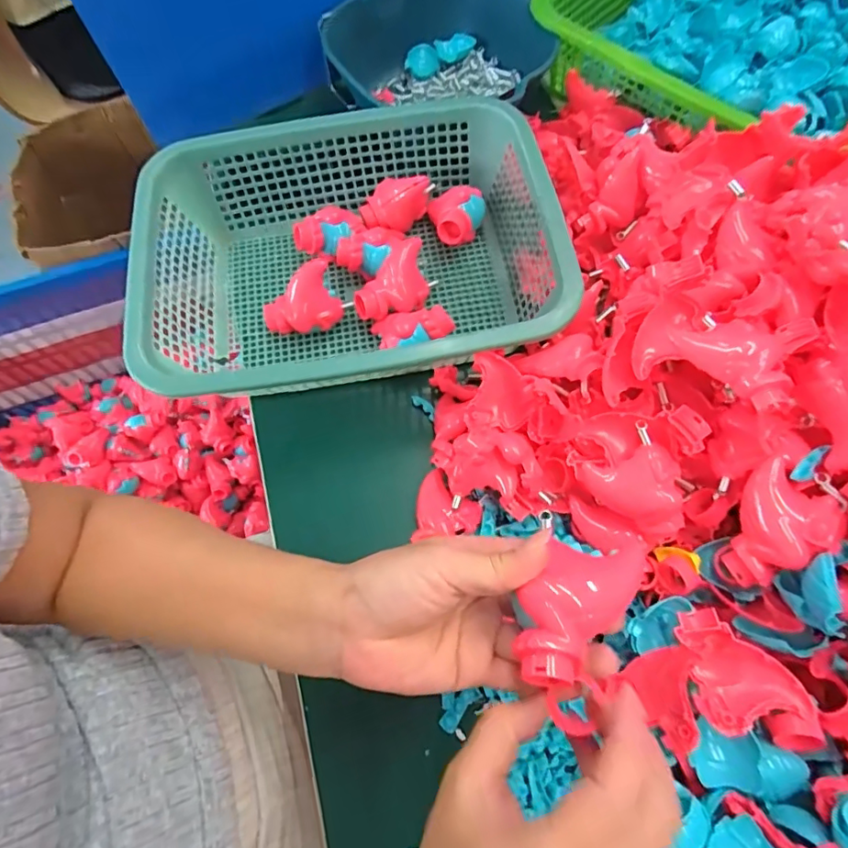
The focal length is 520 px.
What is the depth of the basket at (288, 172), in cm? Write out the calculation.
Edges: (125, 282), (563, 213)
True span ≈ 39.6 cm
Apparent span = √((563 − 125)² + (282 − 213)²) = 443 px
Distance from the camera = focal length × true span ÷ apparent span = 520 × 39.6 ÷ 443 = 46.5 cm
